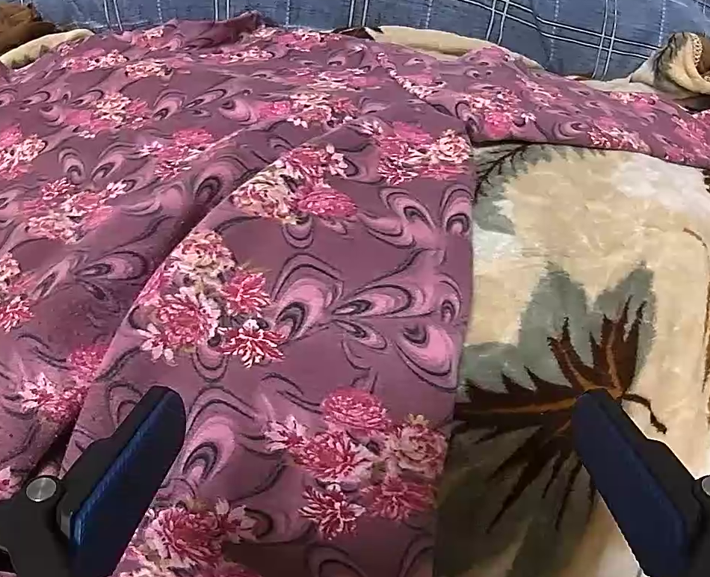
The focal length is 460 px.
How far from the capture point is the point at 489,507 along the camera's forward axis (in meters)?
0.16

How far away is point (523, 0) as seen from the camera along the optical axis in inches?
15.37

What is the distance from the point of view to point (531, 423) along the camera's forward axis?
171 mm

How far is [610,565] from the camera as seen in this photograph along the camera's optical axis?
14.0 cm

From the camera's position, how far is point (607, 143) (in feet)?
0.90

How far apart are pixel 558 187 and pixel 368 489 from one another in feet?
0.63

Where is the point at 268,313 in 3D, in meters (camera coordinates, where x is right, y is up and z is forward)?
(-0.034, -0.010, 0.178)

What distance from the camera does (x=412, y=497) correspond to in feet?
0.50

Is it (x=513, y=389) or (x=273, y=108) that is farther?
(x=273, y=108)

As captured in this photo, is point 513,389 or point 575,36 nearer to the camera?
point 513,389

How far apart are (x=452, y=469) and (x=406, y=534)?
31mm

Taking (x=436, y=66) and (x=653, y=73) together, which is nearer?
(x=436, y=66)

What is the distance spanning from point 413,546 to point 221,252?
0.440 ft

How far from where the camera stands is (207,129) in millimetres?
256

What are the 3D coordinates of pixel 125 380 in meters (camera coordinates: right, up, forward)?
(-0.084, -0.035, 0.151)

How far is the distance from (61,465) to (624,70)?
61.6cm

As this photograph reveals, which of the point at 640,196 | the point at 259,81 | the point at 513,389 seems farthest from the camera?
the point at 259,81

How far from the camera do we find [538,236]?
0.719 feet

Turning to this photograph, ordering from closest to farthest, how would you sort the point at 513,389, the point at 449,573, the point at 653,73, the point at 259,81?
the point at 449,573, the point at 513,389, the point at 259,81, the point at 653,73

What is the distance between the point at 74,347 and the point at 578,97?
1.301ft

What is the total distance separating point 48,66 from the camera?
0.32 m

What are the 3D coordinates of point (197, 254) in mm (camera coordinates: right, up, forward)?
(-63, 13, 176)

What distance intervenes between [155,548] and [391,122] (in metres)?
0.25
